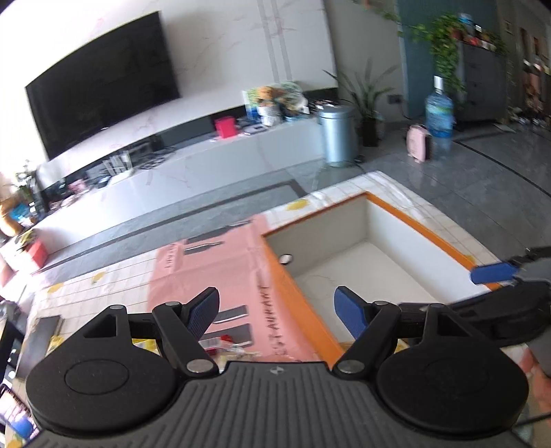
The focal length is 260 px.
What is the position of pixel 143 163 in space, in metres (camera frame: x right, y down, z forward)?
(-1.015, -0.509, 1.702)

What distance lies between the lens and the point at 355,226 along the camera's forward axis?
462mm

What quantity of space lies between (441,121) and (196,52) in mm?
2092

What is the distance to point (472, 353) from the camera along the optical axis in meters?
0.05

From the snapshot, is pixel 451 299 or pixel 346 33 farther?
pixel 346 33

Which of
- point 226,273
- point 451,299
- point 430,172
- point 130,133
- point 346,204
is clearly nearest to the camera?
point 451,299

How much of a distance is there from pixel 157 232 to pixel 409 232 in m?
1.48

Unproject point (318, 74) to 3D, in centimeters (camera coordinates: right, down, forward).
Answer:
(32.3, -122.0, 171.9)

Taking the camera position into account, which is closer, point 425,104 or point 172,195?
point 172,195

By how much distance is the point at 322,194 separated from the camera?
66.3cm

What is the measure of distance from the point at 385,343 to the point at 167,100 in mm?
1847

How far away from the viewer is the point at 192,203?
168.2cm

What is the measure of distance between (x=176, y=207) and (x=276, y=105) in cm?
101.4

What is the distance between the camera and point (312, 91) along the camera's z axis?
179.0 cm

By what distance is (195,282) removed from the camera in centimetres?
48.5

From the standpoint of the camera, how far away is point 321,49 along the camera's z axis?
1601mm

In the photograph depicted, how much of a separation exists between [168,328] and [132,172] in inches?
74.04

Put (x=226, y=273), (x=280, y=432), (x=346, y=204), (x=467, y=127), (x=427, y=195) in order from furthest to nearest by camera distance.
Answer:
(x=467, y=127) > (x=427, y=195) > (x=226, y=273) > (x=346, y=204) > (x=280, y=432)

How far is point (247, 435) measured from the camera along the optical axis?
3.8 centimetres

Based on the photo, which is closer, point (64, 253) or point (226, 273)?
point (226, 273)

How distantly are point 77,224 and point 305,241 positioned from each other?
1969 millimetres

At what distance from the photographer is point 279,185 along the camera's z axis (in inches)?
64.62

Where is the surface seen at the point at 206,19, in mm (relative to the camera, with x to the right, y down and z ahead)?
(-488, -1457, 1274)
